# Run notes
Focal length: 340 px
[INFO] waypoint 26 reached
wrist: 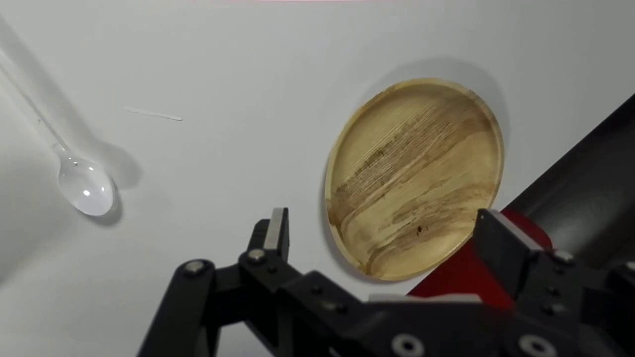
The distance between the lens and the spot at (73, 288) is 343 mm.
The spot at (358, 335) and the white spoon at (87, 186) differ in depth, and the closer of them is the spot at (358, 335).
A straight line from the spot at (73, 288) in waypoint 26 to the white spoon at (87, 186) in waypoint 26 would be 115 mm long.
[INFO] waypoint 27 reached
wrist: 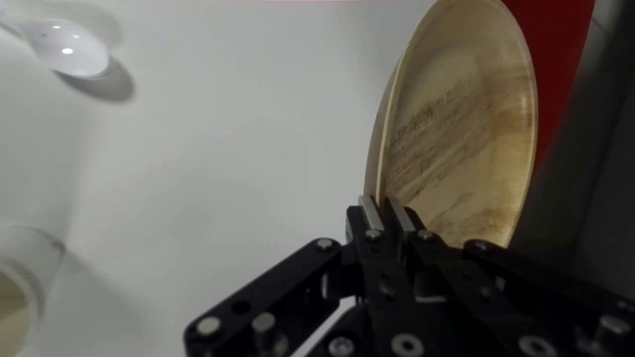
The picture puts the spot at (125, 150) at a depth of 290 mm.
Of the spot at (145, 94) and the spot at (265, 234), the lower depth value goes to the spot at (145, 94).
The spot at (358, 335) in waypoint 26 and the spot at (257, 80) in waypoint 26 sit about 311 mm from each other.
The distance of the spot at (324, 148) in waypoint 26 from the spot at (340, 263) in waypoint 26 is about 160 mm.
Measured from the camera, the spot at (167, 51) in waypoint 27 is 290 mm away.
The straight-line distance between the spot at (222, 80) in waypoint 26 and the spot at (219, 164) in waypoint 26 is 86 mm.
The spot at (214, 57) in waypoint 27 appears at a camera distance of 304 mm.
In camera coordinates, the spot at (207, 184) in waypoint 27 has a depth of 320 mm.
